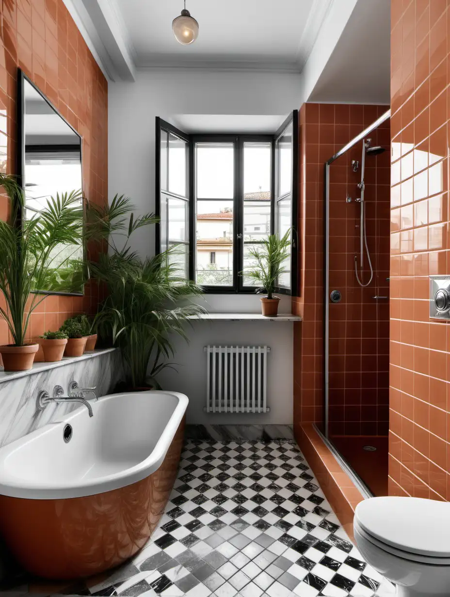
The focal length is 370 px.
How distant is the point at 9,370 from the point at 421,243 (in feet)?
5.35

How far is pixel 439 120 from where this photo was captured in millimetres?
1190

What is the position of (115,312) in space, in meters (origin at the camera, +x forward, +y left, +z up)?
(2.45, 0.72, -0.09)

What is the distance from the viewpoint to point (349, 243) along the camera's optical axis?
2.75m

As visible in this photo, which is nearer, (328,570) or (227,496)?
(328,570)

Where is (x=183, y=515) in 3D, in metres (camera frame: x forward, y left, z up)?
(1.91, 0.21, -1.11)

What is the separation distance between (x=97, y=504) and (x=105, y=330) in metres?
1.44

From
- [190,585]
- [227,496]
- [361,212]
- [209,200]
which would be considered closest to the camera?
[190,585]

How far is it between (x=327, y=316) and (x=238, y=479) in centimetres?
127

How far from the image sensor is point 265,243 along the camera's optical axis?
2.90 meters

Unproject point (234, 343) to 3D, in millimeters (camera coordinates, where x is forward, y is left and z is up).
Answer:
(3068, -82, -368)

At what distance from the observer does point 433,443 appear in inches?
48.3

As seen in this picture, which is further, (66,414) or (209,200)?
(209,200)

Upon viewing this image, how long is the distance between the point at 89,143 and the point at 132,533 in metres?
2.35

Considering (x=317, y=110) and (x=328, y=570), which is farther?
(x=317, y=110)

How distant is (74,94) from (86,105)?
188 millimetres

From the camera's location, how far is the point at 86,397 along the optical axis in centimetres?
215

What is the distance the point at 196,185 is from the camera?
10.7 feet

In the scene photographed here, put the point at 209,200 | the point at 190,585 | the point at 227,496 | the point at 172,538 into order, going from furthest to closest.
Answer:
the point at 209,200, the point at 227,496, the point at 172,538, the point at 190,585

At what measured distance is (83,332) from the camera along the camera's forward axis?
2.21 metres

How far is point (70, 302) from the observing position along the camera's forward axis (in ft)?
7.42

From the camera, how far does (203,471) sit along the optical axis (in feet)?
7.95

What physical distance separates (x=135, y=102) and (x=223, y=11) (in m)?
0.96
